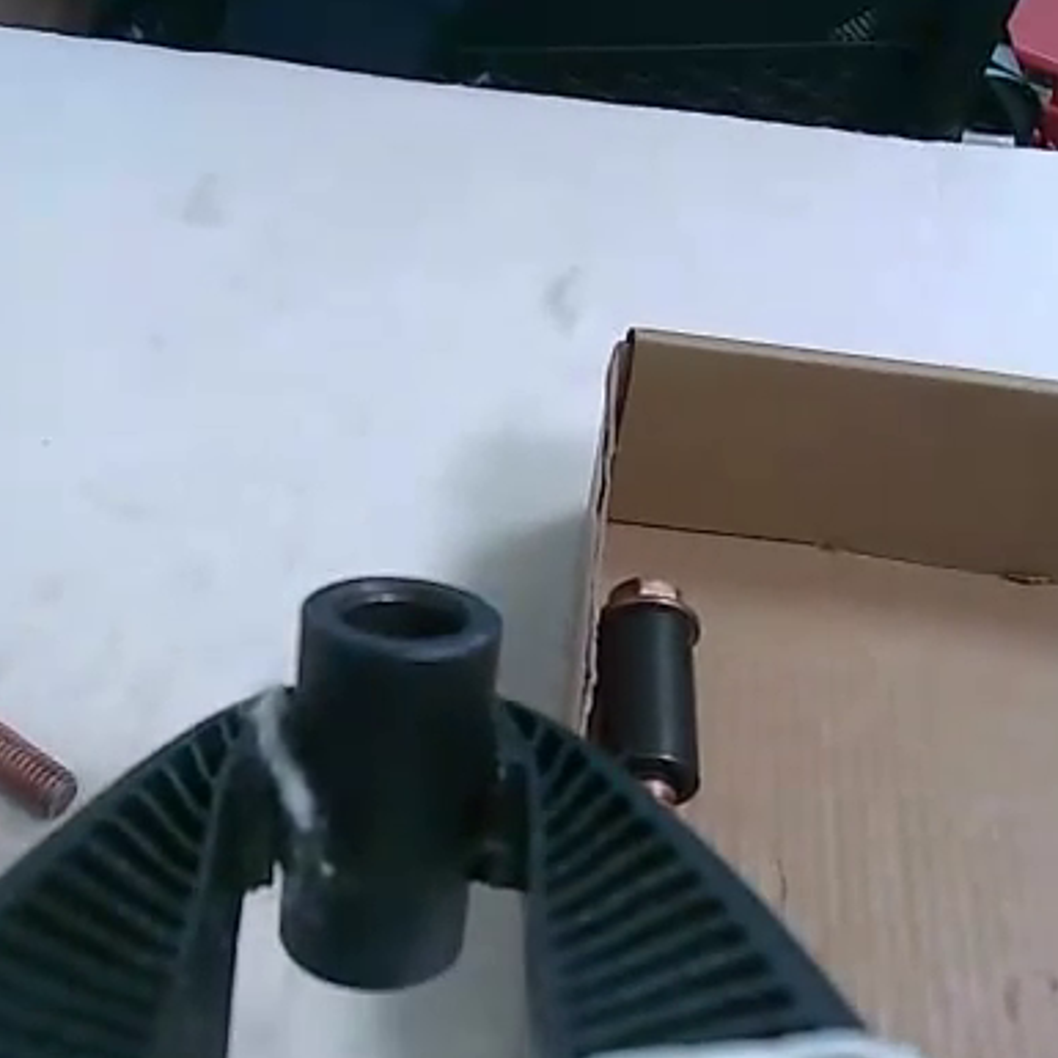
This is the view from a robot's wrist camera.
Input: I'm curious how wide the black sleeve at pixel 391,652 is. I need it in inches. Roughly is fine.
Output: 1 inch.
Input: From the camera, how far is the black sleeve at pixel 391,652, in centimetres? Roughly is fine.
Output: 11 centimetres.
